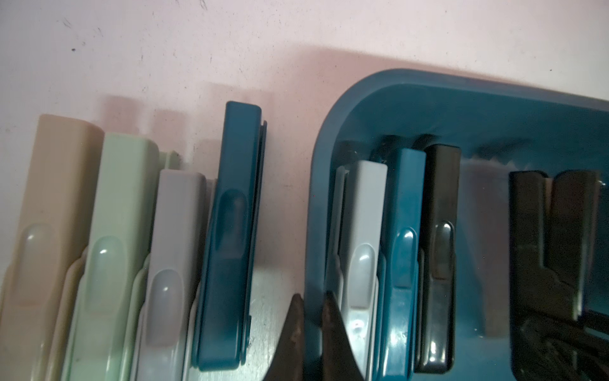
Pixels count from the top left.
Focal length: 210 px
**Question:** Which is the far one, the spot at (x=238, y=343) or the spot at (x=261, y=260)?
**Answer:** the spot at (x=261, y=260)

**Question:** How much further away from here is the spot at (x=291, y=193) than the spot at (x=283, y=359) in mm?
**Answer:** about 96 mm

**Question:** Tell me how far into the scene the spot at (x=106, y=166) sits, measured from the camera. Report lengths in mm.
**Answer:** about 102 mm

